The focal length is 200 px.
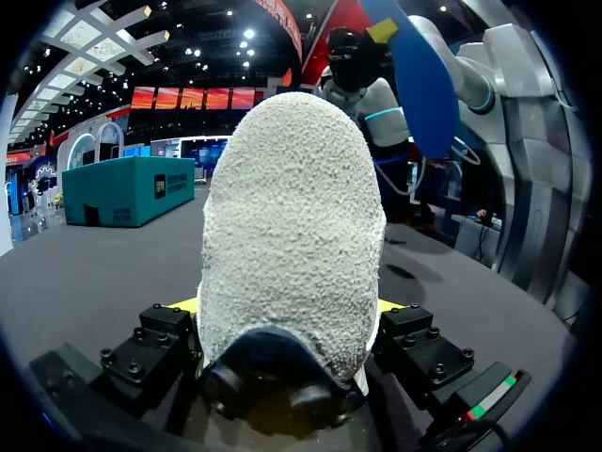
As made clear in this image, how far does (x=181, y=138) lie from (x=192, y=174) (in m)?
5.44

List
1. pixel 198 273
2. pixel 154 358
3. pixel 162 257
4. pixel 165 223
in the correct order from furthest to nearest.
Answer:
1. pixel 165 223
2. pixel 162 257
3. pixel 198 273
4. pixel 154 358

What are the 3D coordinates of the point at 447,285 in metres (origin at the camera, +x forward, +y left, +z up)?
(0.178, -0.182, -0.072)

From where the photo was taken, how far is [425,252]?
0.919 ft

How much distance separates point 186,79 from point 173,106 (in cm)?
95.1

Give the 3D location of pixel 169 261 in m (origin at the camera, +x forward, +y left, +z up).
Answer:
(0.207, 0.153, -0.044)

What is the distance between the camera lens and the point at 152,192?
1.157 feet

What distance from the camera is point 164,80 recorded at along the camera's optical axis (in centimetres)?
373.6

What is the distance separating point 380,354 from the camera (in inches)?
2.66

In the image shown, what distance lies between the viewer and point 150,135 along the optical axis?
13.817 ft

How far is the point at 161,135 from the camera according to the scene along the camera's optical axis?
436.3 centimetres

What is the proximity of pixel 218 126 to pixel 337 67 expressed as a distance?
5.82 m

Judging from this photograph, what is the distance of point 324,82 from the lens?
0.31m

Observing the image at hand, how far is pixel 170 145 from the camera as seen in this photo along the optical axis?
4.57m

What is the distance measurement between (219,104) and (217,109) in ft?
0.61

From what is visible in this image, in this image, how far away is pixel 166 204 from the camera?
422mm

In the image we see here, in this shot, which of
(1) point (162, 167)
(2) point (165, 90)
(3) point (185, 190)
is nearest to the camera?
(1) point (162, 167)

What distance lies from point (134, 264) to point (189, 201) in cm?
45.1

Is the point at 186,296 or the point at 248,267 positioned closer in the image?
the point at 248,267

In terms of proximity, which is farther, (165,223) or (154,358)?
(165,223)

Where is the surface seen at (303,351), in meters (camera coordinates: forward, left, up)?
(0.047, -0.002, -0.035)

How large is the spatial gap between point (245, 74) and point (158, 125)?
298.2 centimetres

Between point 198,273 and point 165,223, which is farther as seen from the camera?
point 165,223
